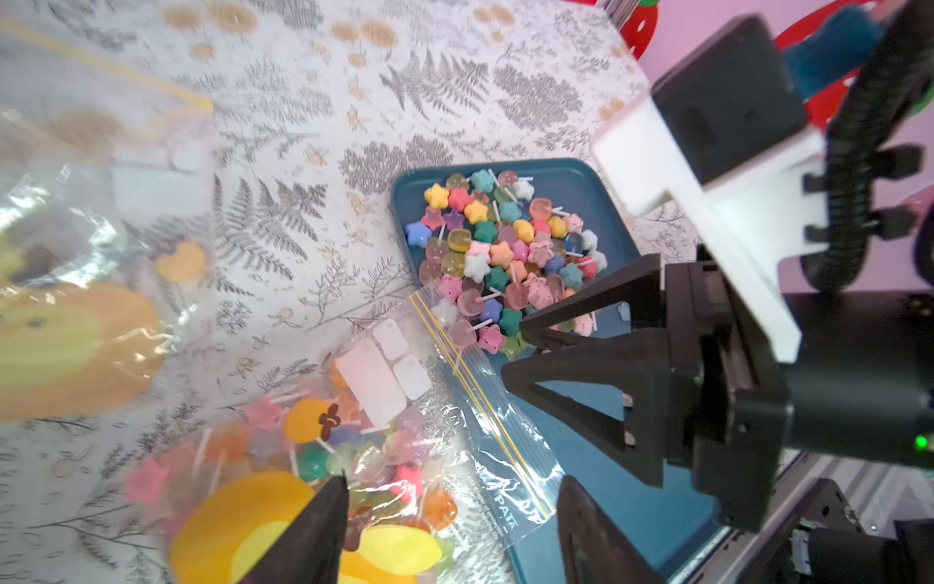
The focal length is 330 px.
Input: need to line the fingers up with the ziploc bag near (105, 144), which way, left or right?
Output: Left
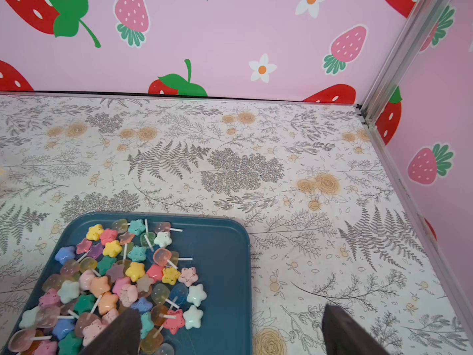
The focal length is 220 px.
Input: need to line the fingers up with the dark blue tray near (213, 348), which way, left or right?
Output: Left
